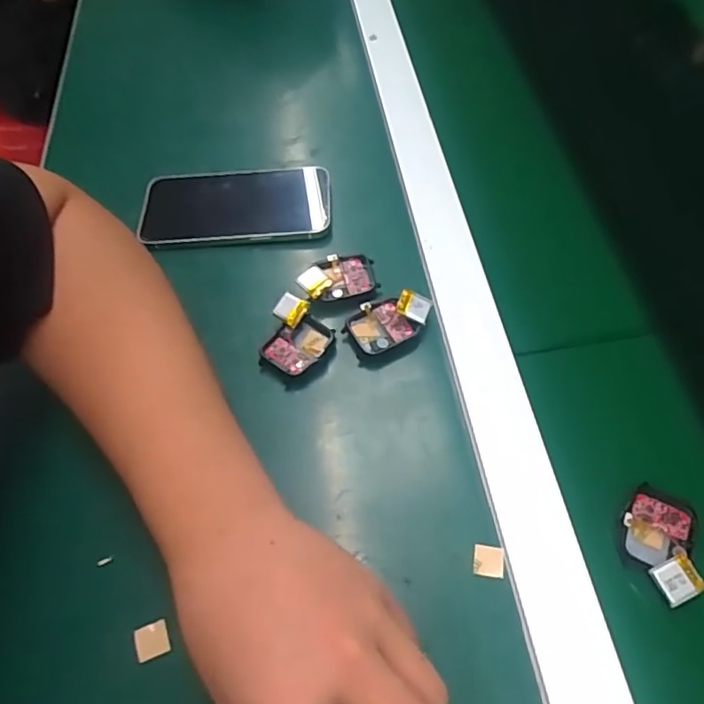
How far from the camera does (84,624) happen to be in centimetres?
30.3

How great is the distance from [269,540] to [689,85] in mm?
1427

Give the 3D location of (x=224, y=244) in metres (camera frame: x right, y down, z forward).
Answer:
(-0.096, -0.082, 0.433)

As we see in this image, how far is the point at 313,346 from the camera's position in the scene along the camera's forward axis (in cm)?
37.4

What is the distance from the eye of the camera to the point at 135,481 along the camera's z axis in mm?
286

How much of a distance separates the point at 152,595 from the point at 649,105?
141.3cm

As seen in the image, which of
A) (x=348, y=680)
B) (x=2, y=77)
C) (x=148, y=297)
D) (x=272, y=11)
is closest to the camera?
(x=348, y=680)

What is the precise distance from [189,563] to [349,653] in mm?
79

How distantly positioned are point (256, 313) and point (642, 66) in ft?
3.994

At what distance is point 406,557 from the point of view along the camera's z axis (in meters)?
0.310

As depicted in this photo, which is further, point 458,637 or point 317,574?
point 458,637

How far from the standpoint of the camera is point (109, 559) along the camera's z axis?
1.053ft

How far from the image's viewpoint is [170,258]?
428 mm

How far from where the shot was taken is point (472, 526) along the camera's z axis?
31.8 cm

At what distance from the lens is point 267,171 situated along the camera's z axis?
1.519 ft

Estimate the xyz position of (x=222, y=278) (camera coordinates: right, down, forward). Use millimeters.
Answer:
(-95, -54, 421)

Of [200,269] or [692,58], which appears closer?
[200,269]

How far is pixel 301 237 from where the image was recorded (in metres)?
0.429

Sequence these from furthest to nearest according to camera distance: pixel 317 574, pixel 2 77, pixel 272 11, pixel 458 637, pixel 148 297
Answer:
pixel 2 77, pixel 272 11, pixel 148 297, pixel 458 637, pixel 317 574

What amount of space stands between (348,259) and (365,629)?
24.7cm

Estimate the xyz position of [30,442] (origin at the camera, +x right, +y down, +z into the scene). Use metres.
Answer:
(-0.182, 0.051, 0.332)

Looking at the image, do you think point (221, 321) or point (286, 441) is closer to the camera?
point (286, 441)

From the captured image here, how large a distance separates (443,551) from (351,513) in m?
0.054
